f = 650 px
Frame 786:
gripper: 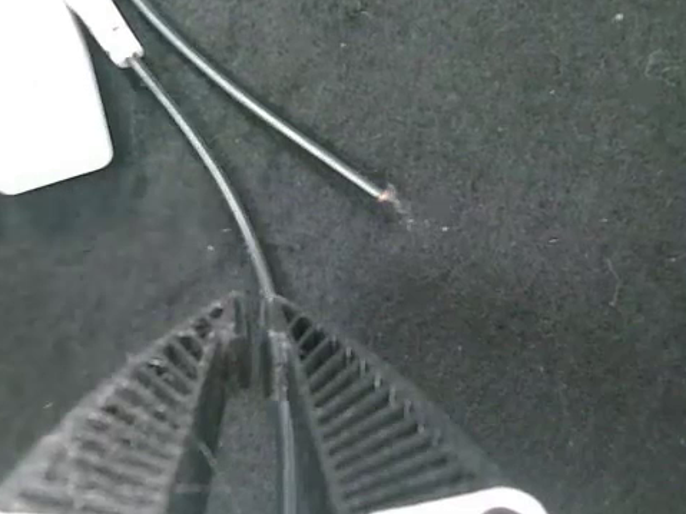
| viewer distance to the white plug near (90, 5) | 15.5 centimeters |
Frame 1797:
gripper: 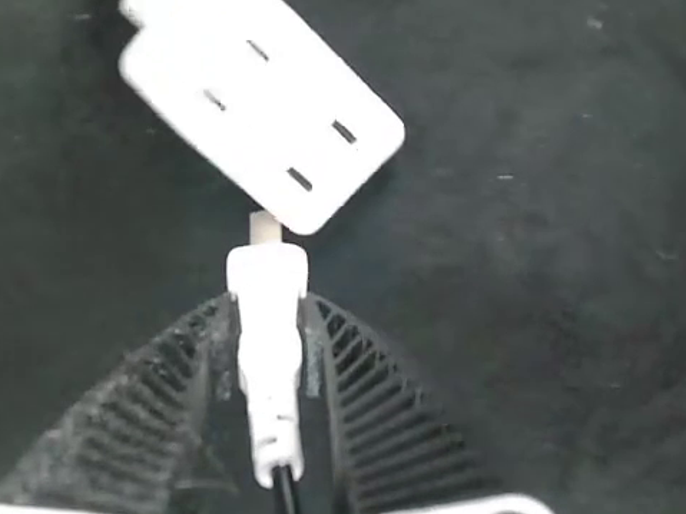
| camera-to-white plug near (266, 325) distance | 12.3 centimeters |
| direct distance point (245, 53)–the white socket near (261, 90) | 0.8 centimeters |
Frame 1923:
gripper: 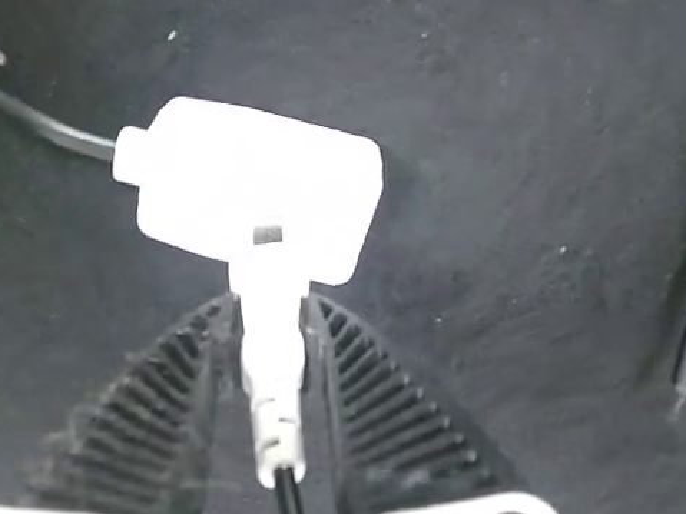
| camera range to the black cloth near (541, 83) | 14.4 centimeters |
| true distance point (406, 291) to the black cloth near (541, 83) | 6.0 centimeters |
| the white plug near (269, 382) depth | 11.6 centimeters |
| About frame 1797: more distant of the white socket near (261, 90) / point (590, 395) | Point (590, 395) |
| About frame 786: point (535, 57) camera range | 16.7 centimeters |
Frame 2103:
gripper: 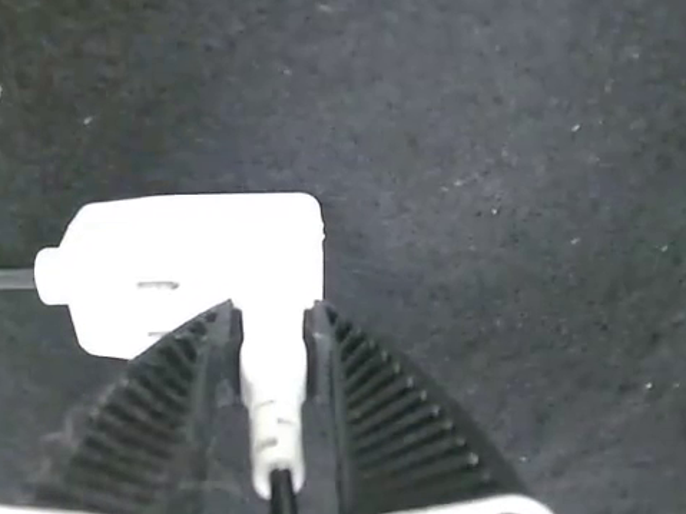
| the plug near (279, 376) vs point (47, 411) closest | The plug near (279, 376) |
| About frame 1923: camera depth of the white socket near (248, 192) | 13.1 centimeters |
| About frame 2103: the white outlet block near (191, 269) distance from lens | 12.4 centimeters |
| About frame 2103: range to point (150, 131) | 10.4 centimeters |
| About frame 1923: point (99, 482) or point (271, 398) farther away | Point (271, 398) |
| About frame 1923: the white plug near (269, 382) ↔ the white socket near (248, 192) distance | 3.9 centimeters |
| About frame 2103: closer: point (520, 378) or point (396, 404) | Point (396, 404) |
